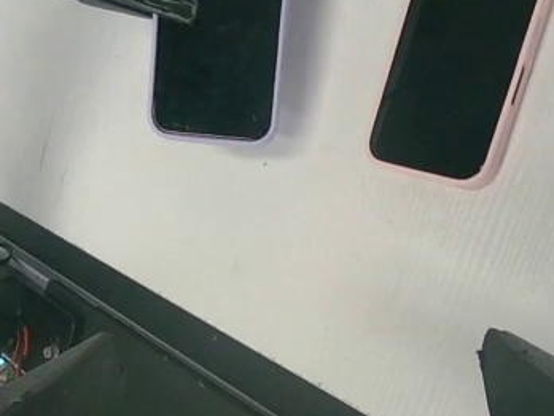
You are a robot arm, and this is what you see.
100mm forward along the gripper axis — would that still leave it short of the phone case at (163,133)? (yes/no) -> yes
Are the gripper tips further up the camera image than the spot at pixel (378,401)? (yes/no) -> yes
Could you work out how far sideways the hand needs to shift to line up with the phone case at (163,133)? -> 8.0cm to the left
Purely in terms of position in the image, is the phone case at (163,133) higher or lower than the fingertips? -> higher
